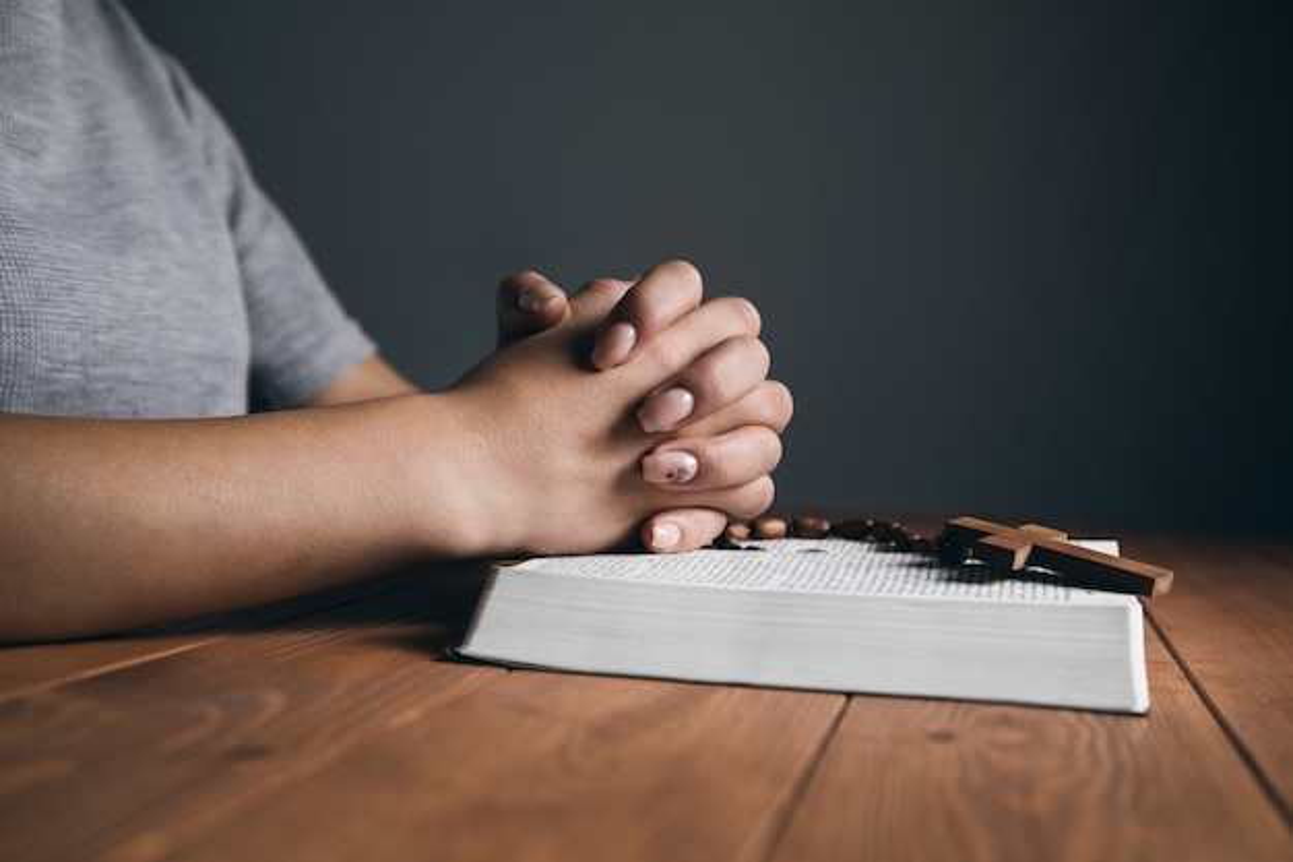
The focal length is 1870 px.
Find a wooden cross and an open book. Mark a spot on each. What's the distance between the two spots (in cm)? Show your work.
Wooden cross: pixel (1052, 557), depth: about 60.9 cm
Open book: pixel (818, 625), depth: about 55.9 cm
Difference across the image: about 8.2 cm
Depth difference = 60.9 - 55.9 = 5.0 cm
Straight-line distance = sqrt(difference across the image^2 + depth difference^2) = sqrt(8.2^2 + 5.0^2) = 9.6 cm
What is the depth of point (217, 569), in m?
0.624
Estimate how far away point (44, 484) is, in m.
0.601
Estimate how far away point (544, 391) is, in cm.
69.2
